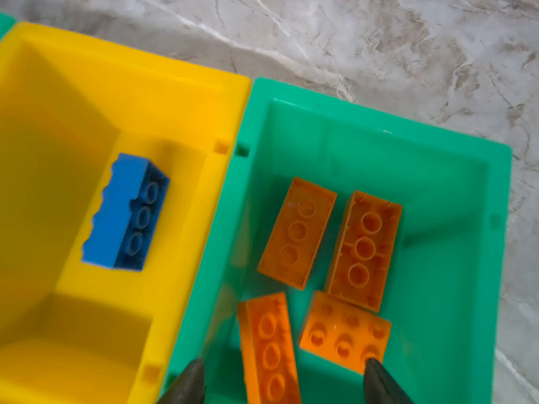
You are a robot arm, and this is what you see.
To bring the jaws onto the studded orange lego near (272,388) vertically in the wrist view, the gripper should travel 5.1 cm down.
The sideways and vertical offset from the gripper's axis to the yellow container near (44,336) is 15.2 cm to the left and 4.5 cm down.
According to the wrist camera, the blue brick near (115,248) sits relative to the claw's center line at 0.9 cm up.
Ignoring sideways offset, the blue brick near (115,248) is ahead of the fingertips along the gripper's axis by 6.7 cm.
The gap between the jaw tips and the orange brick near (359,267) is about 8.3 cm.
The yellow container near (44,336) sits 16.8 cm from the gripper's fingertips.
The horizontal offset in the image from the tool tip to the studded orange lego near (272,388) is 0.7 cm to the left.
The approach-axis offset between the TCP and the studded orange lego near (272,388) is 2.9 cm.
